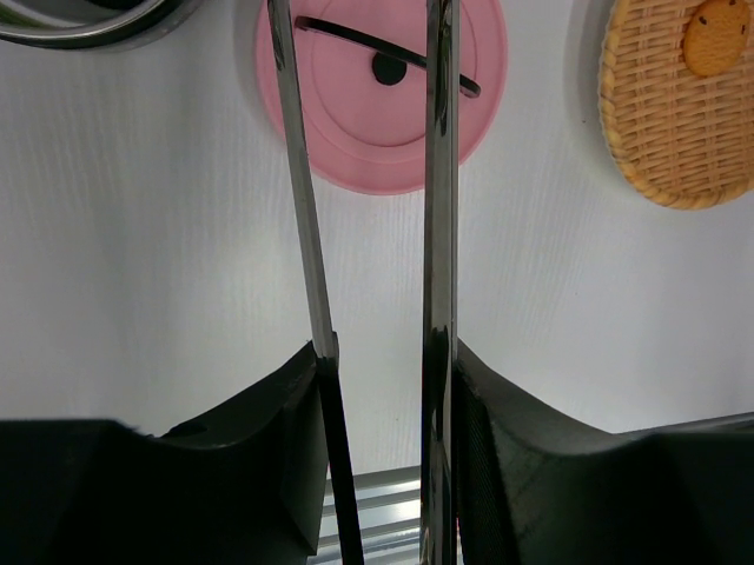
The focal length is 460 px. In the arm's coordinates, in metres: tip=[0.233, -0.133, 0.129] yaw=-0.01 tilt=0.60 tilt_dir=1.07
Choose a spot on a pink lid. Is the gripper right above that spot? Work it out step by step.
Pink lid: at (383, 94)
Going straight down, the gripper lands at: (325, 250)
Error right in the picture ≈ 0.029 m
Error up in the picture ≈ 0.079 m
Picture right, in the arm's axes = (cos(yaw), sin(yaw)) = (cos(-0.01), sin(-0.01)) = (1.000, -0.010)
Picture up, in the arm's axes = (-sin(yaw), cos(yaw)) = (0.010, 1.000)
Move = error right × picture right + error up × picture up = 0.029 × (1.000, -0.010) + 0.079 × (0.010, 1.000) = (0.030, 0.079) m
Target = tip + move = (0.233, -0.133) + (0.030, 0.079) = (0.263, -0.054) m
Length of the move = √(0.030² + 0.079²) = 0.085 m
Lined up (within 0.02 m)? 0.085 ≥ 0.02, so no
